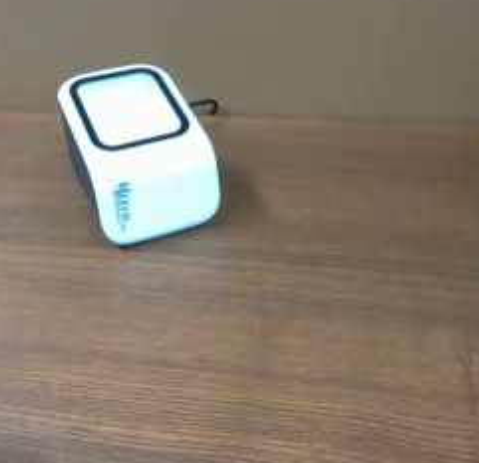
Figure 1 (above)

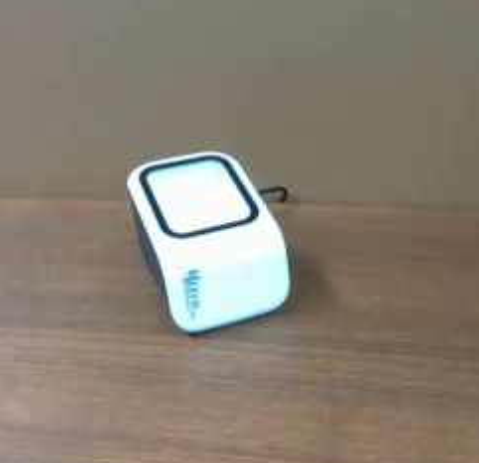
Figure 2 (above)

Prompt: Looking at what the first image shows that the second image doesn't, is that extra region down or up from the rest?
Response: down

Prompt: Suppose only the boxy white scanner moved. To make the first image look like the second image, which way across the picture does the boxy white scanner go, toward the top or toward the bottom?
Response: toward the bottom

